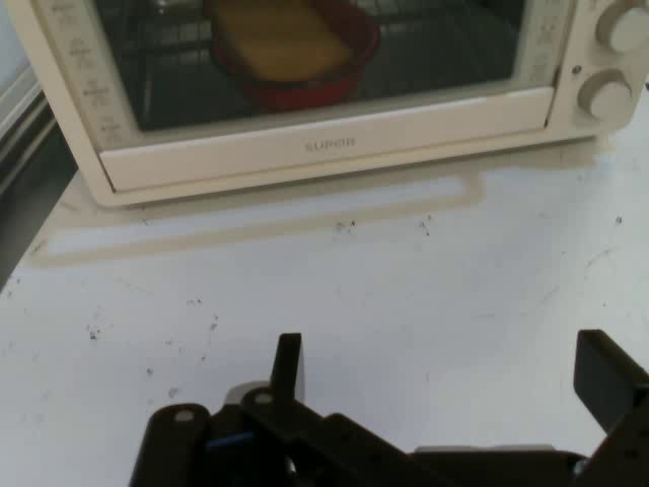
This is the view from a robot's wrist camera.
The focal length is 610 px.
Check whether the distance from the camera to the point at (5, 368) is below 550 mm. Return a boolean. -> True
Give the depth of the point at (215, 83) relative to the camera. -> 469 mm
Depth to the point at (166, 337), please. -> 426 mm
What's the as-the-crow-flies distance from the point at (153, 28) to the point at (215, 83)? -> 58 mm
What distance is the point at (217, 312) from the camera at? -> 438 mm
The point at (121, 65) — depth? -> 450 mm
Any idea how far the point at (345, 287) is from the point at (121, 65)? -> 230 mm
